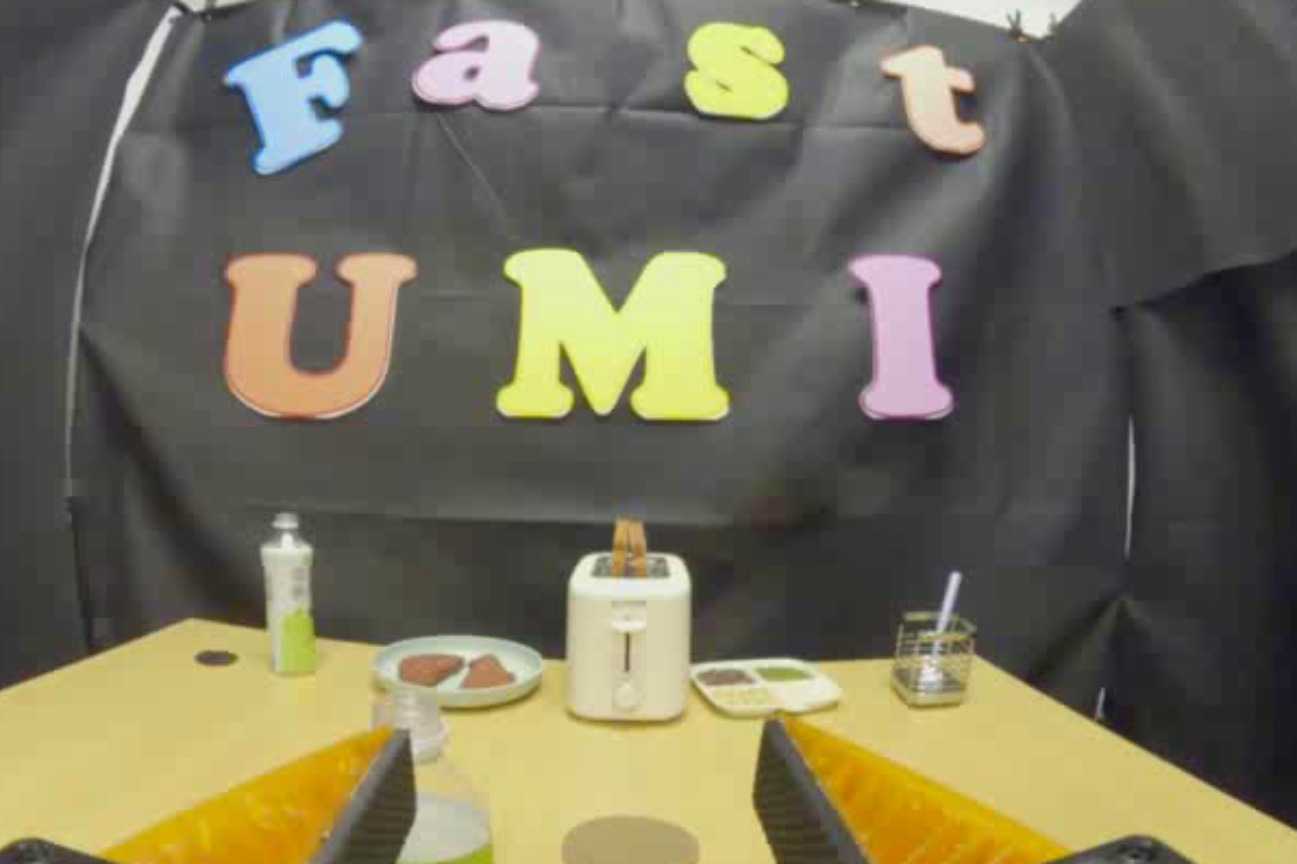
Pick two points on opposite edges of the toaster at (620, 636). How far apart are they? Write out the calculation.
Physical span ≈ 11.5 cm
Opposite edges: (569, 636), (688, 636)
Apparent span = 688 - 569 = 119 px
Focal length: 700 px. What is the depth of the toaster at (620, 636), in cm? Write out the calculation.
Depth = focal length · physical span / apparent span = 700 · 11.5 / 119 = 67.6 cm
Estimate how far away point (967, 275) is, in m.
0.949
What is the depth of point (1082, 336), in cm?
94.0
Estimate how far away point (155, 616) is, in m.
0.897
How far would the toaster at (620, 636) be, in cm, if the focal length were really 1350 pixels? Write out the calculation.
Depth = focal length · physical span / apparent span = 1350 · 11.5 / 119 = 130.5 cm
